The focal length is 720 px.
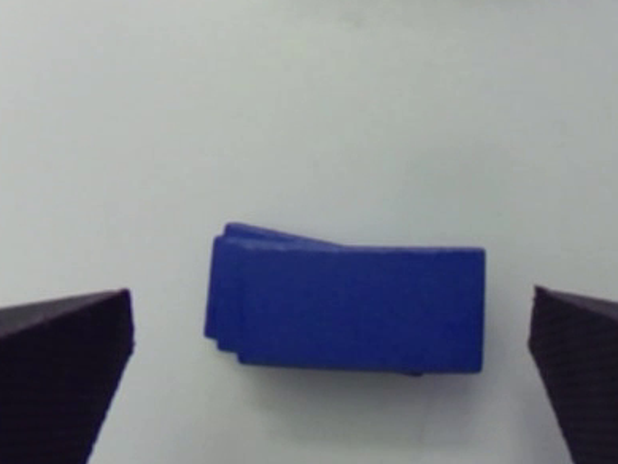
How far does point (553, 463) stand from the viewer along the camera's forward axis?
137mm

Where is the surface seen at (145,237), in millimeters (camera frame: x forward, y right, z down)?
(152, -35, 2)

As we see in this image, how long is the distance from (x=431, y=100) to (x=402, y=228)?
0.03m

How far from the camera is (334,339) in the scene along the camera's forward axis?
0.12 meters

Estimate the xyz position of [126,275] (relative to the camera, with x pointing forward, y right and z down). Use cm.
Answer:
(15.3, -3.9, 1.0)

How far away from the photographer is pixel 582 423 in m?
0.10

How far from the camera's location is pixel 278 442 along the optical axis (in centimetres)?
14.8

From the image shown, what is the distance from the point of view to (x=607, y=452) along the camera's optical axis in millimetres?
92

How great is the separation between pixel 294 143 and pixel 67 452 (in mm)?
77

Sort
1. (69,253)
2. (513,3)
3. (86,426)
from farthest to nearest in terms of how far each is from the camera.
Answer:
1. (69,253)
2. (513,3)
3. (86,426)

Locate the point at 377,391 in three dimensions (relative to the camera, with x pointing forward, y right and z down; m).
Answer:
(0.143, 0.014, 0.032)

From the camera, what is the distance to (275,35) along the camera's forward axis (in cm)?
14.4

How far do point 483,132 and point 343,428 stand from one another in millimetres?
66

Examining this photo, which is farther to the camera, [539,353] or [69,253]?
[69,253]

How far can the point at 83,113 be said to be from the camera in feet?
0.50

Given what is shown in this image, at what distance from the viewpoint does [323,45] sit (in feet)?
0.47

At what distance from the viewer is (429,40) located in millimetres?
138

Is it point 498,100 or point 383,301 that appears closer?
point 383,301

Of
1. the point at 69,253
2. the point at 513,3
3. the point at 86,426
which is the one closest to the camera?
the point at 86,426

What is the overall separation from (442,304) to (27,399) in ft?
0.21

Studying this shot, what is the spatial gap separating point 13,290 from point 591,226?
127 mm
